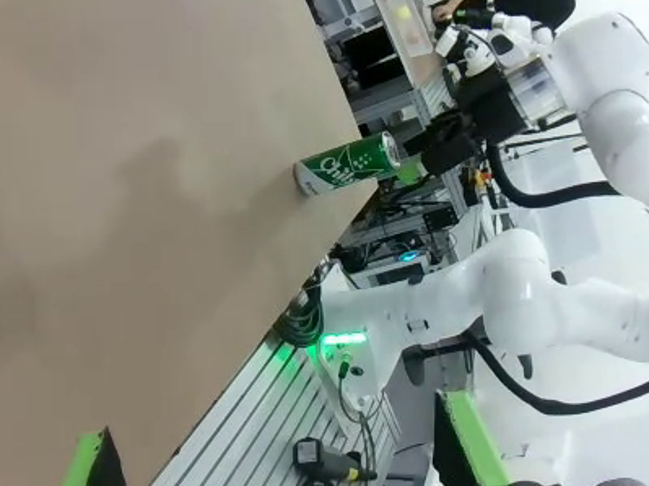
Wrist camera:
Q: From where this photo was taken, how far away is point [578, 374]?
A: 307.2 centimetres
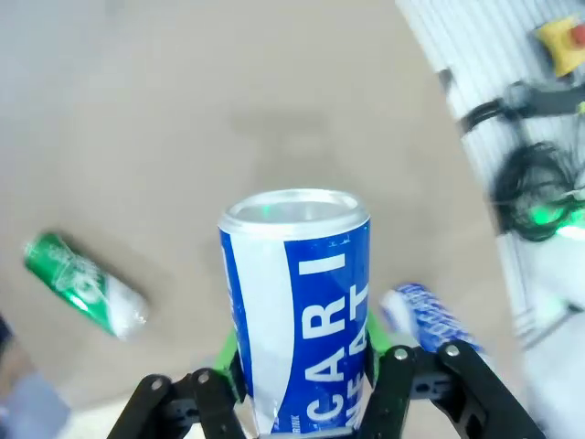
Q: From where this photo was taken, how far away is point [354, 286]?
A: 9.8 centimetres
